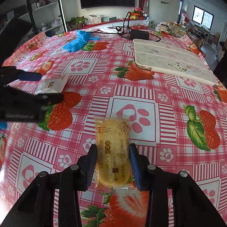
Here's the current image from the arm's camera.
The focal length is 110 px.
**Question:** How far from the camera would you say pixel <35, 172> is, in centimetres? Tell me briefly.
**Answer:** 10 cm.

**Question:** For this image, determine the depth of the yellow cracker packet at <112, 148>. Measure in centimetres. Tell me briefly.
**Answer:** Depth: 11 cm.

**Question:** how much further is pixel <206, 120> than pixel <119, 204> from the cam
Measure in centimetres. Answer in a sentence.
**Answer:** The gap is 5 cm.

